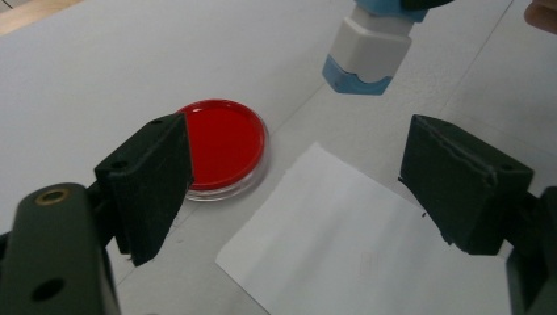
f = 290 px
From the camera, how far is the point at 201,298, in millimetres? approximately 151 millimetres
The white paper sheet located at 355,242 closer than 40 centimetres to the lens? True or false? true
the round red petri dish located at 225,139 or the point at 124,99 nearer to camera the round red petri dish located at 225,139
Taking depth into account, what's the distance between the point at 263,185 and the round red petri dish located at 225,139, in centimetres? approximately 4.1 centimetres
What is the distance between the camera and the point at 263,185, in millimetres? approximately 190 millimetres
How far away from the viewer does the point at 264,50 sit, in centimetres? approximately 27.2 centimetres
